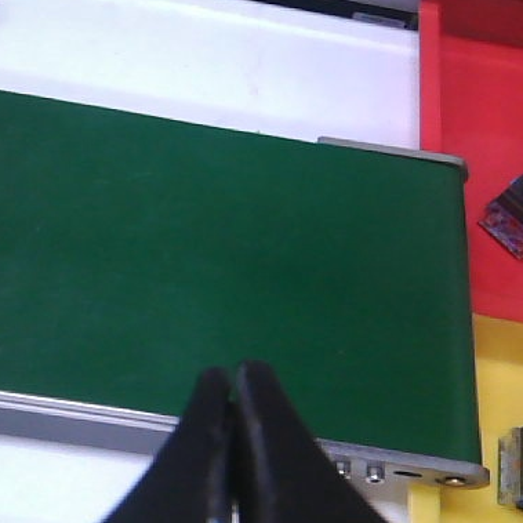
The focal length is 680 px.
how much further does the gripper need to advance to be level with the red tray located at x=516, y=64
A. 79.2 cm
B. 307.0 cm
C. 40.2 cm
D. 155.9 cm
C
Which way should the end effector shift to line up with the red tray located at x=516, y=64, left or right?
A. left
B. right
B
